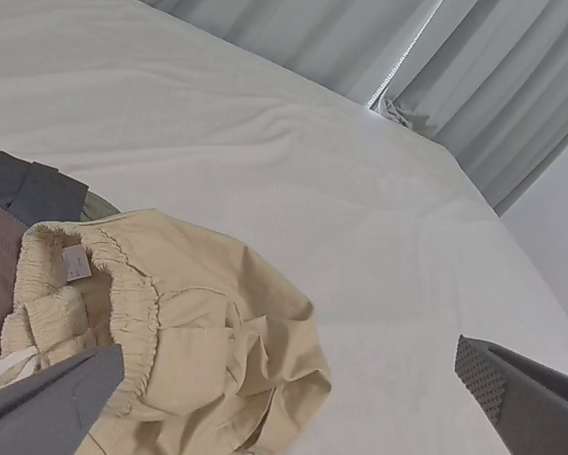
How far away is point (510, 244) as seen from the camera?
1198mm

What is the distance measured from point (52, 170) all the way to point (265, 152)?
16.61 inches

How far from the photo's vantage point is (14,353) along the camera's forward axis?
0.204 m

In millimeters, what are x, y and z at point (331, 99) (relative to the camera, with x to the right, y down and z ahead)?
(169, -450, 1203)

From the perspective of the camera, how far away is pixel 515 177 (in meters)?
1.893

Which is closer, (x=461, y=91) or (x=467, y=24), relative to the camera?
(x=467, y=24)

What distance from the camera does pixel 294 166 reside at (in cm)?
71.8

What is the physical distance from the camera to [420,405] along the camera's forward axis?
1.526ft

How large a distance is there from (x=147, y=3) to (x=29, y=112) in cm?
73.4

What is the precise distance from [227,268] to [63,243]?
164mm

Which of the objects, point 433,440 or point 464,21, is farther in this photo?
point 464,21

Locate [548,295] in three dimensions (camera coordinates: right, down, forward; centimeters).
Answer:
(90.8, 26.3, 107.4)

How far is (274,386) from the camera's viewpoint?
1.001 ft

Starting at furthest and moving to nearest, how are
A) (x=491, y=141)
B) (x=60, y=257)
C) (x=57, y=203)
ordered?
(x=491, y=141), (x=57, y=203), (x=60, y=257)

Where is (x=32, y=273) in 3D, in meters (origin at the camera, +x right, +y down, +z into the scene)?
(-0.203, 0.044, 0.257)

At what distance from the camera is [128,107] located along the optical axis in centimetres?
54.4

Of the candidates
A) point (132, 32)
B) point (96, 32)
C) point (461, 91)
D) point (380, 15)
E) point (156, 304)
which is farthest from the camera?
point (461, 91)

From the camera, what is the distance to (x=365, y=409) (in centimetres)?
41.8

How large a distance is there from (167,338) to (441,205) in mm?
1008

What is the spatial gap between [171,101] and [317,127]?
0.434m

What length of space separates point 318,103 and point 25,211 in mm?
955

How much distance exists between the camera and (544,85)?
144.0 centimetres
